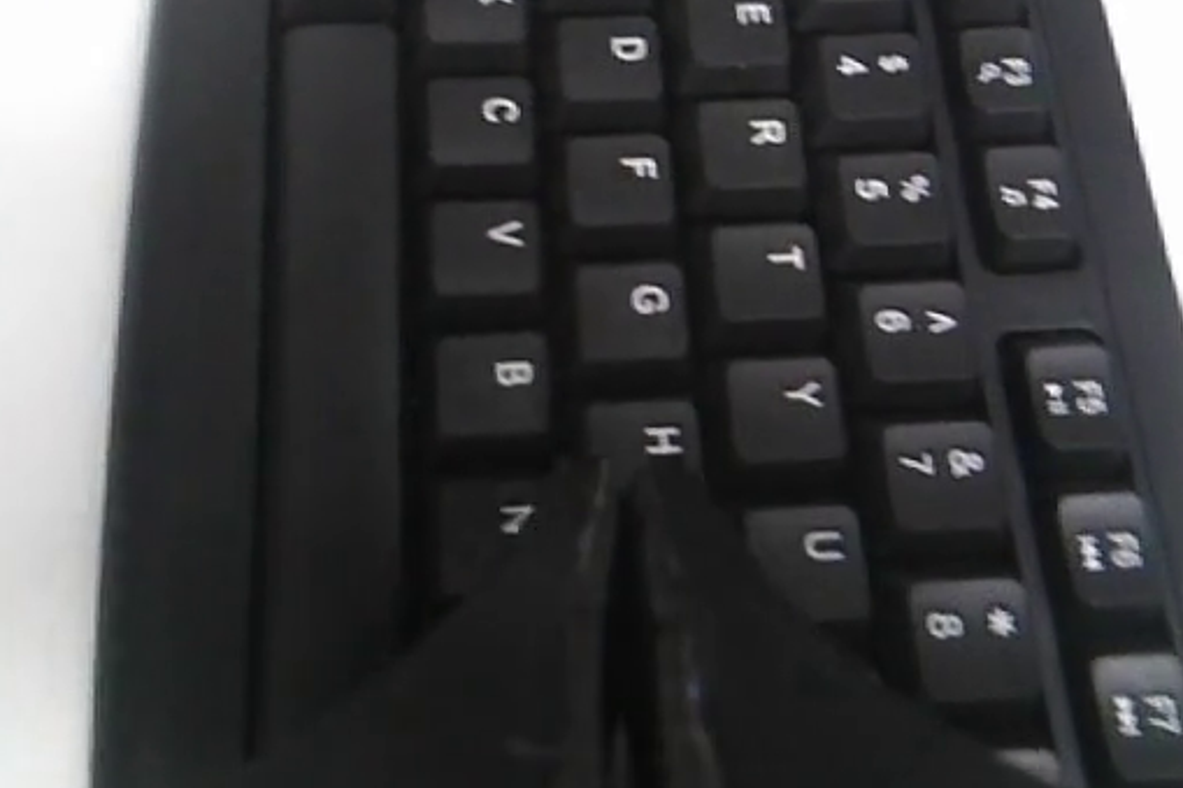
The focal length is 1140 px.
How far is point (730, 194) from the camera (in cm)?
15.7
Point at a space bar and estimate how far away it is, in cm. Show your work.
Location: (328, 563)
Opposite edges: (265, 384), (400, 388)
Size in pixels = √((400 − 265)² + (388 − 384)²) = 135 px
True size ≈ 1.8 cm
Distance from the camera = focal length × true size / size in pixels = 1140 × 1.8 / 135 = 15.2 cm
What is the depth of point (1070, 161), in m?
0.162
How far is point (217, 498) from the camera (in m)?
0.144
